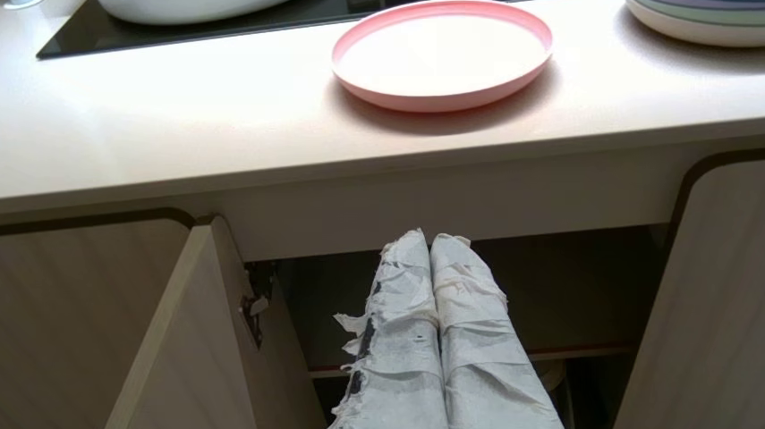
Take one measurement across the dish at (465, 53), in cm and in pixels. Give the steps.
Actual size: about 19.9 cm
Endpoints: (331, 64), (552, 47)
Size in pixels = sqrt((552 - 331)^2 + (64 - 47)^2) = 222 px
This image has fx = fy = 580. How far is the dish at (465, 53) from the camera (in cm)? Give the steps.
Depth = focal length * actual size / size in pixels = 580 * 19.9 / 222 = 52.0 cm
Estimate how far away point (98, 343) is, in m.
0.58
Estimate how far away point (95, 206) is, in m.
0.48
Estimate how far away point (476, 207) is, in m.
0.48
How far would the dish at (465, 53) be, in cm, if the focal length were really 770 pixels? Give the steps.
Depth = focal length * actual size / size in pixels = 770 * 19.9 / 222 = 69.0 cm
